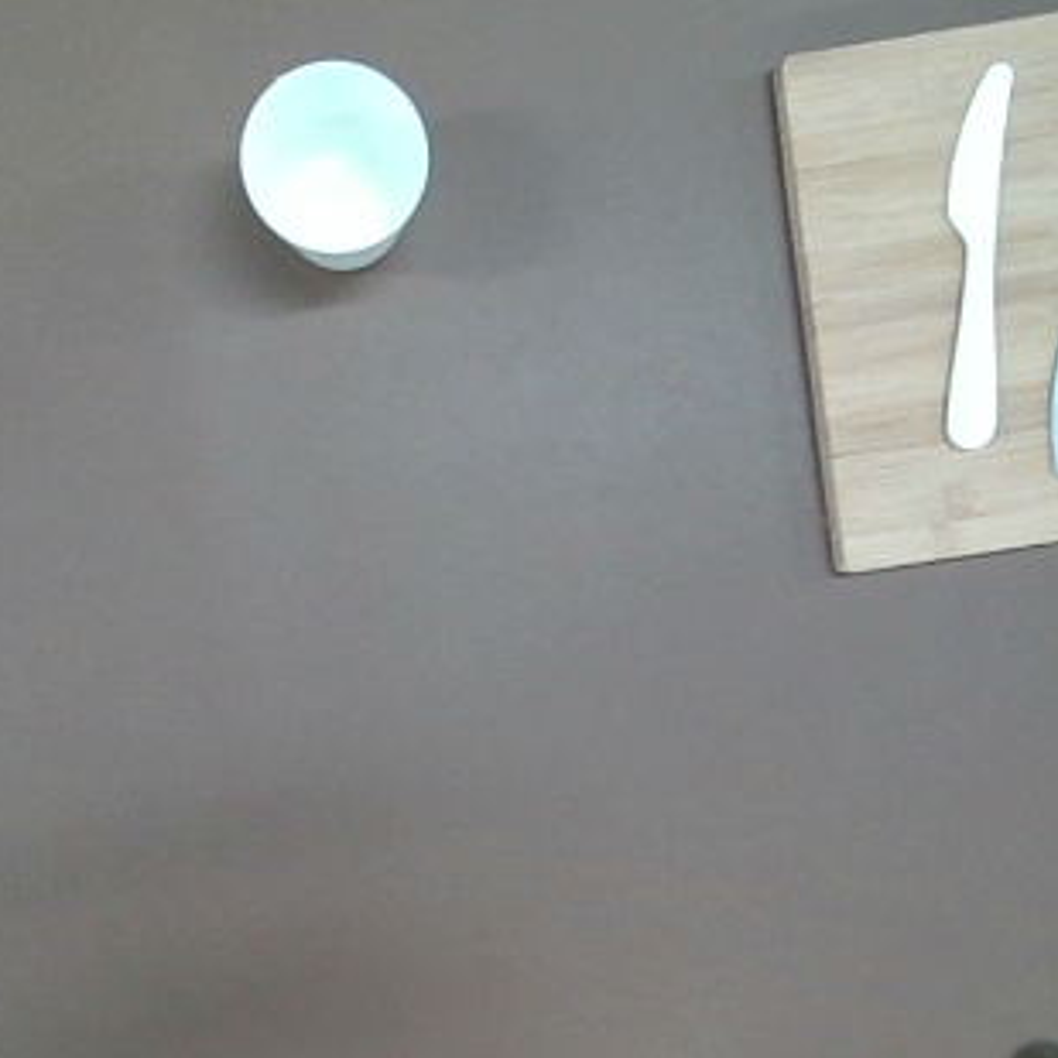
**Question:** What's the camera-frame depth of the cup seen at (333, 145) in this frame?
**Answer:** 57.0 centimeters

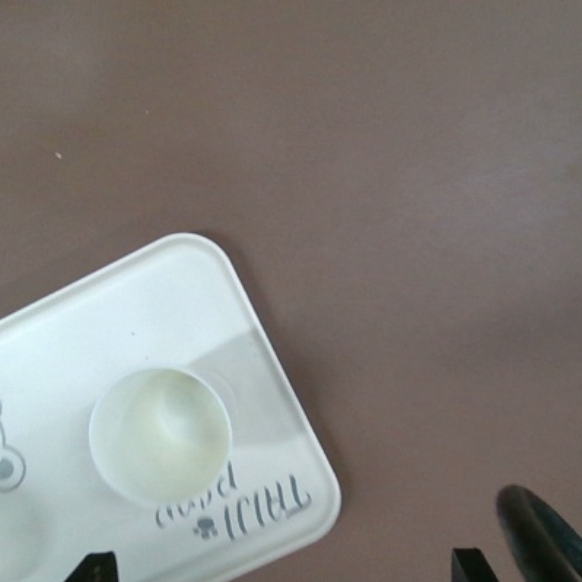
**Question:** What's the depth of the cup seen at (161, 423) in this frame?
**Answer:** 37.9 centimeters

